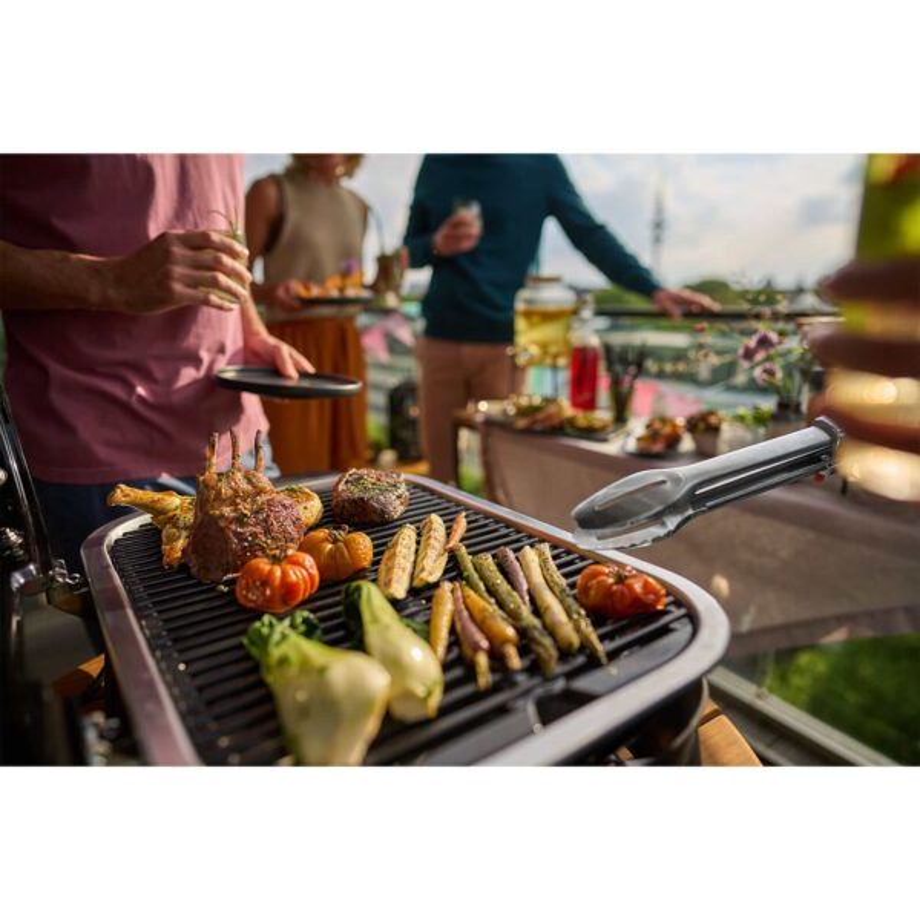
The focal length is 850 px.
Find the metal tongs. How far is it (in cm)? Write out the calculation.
Pixel: (698, 489)
Edge pixels: (575, 532), (842, 434)
Size in pixels = √((842 - 575)² + (532 - 434)²) = 284 px
Actual size ≈ 24.4 cm
Depth = focal length · actual size / size in pixels = 850 · 24.4 / 284 = 73.0 cm
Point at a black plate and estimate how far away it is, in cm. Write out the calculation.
Pixel: (285, 385)
Edge pixels: (215, 376), (359, 390)
Size in pixels = √((359 - 215)² + (390 - 376)²) = 145 px
Actual size ≈ 19.7 cm
Depth = focal length · actual size / size in pixels = 850 · 19.7 / 145 = 115.5 cm
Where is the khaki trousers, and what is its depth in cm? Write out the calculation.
Pixel: (456, 391)
Edge pixels: (430, 474), (479, 342)
Size in pixels = √((479 - 430)² + (474 - 342)²) = 141 px
Actual size ≈ 36.8 cm
Depth = focal length · actual size / size in pixels = 850 · 36.8 / 141 = 221.8 cm
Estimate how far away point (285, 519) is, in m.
0.957
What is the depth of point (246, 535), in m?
0.924
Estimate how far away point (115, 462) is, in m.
1.175
